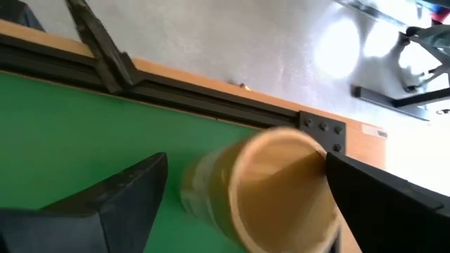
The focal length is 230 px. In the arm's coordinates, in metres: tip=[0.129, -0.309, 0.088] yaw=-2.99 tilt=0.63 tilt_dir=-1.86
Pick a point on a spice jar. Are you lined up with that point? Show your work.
Spice jar: at (274, 190)
Going straight down, the gripper lands at: (246, 163)
Error right in the image ~ 0.009 m
Error up in the image ~ -0.013 m
Image right, in the arm's axes = (cos(yaw), sin(yaw)) = (cos(-2.99), sin(-2.99)) = (-0.989, -0.151)
Image up, in the arm's axes = (-sin(yaw), cos(yaw)) = (0.151, -0.989)
Move = error right * image right + error up * image up = 0.009 * (-0.989, -0.151) + (-0.013) * (0.151, -0.989) = (-0.011, 0.011) m
New position = tip + move = (0.129, -0.309) + (-0.011, 0.011) = (0.118, -0.298) m
Length of the move = sqrt((-0.011)**2 + 0.011**2) = 0.016 m
Lined up (within 0.02 m)? 0.016 < 0.02, so yes
